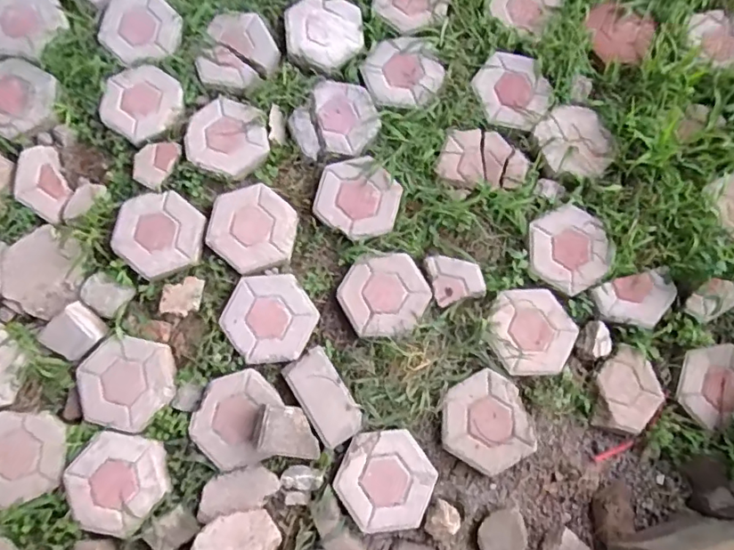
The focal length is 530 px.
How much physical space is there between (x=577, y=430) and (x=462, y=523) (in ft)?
1.09

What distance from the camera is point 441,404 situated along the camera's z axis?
116.0 centimetres

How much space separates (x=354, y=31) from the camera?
4.536 feet

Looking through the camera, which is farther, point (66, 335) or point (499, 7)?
point (499, 7)

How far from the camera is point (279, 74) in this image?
1.37 meters

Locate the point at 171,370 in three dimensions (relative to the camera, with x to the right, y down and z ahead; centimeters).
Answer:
(-44.4, 21.8, 120.2)

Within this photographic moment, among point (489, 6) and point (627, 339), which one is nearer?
point (627, 339)

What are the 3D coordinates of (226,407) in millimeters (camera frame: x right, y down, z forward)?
(-310, 292, 1168)

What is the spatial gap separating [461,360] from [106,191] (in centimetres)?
94.8

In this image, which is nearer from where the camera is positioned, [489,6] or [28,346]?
[28,346]

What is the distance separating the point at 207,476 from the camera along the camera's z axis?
115.1 centimetres

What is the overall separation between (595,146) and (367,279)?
2.179ft

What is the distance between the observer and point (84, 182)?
1.32m

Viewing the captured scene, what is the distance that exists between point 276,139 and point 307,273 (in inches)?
13.88

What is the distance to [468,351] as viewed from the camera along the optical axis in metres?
1.21

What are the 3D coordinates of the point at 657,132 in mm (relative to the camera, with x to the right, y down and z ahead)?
(687, -338, 1251)

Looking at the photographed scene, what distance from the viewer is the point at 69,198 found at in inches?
50.56

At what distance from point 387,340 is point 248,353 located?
31.5 cm

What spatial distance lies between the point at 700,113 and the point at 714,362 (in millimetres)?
622

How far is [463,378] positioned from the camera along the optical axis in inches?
46.41

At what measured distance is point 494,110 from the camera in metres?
1.33
